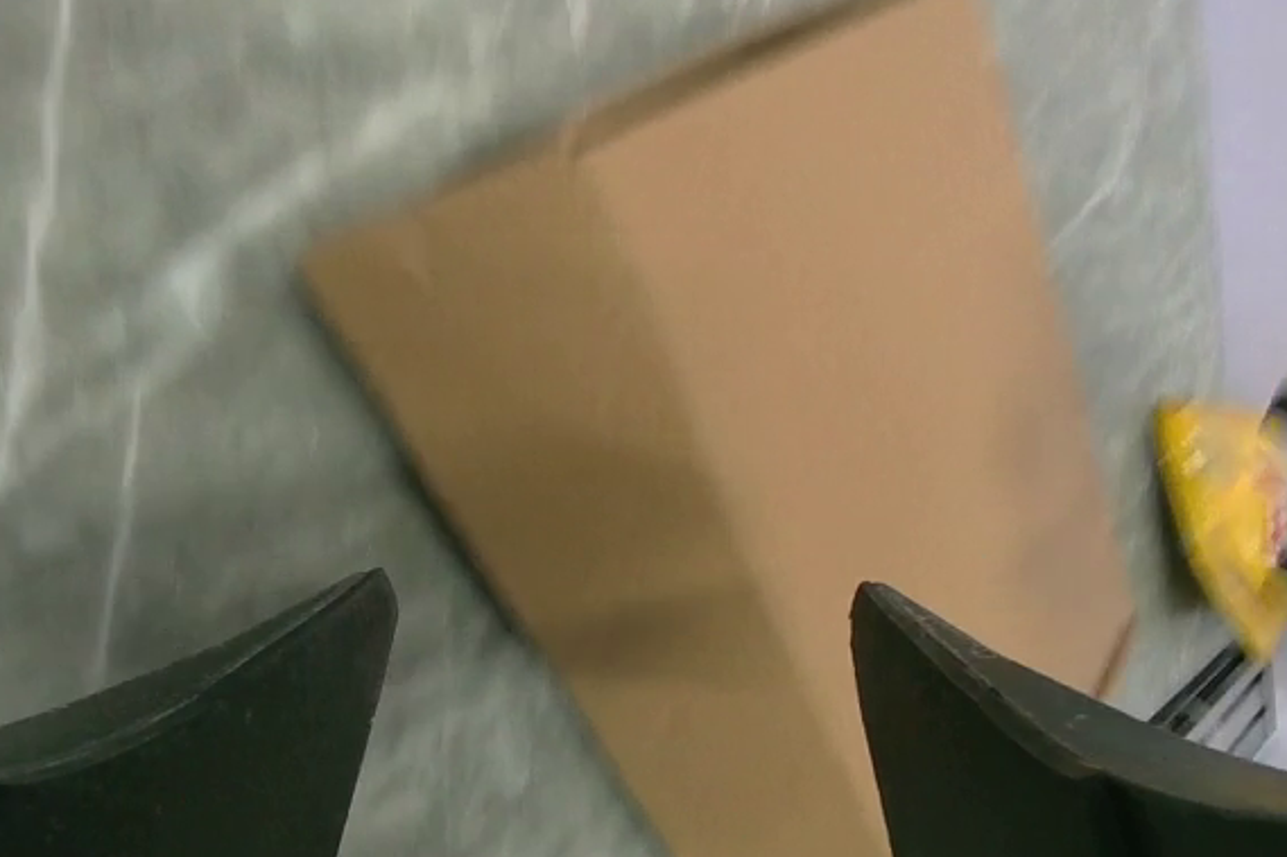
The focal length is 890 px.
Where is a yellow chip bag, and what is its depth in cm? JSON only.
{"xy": [1222, 469], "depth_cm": 54.4}
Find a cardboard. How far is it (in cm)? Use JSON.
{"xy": [718, 362], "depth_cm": 18.7}
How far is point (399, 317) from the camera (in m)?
0.183
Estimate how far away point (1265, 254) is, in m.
0.665
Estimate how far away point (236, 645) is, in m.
0.109
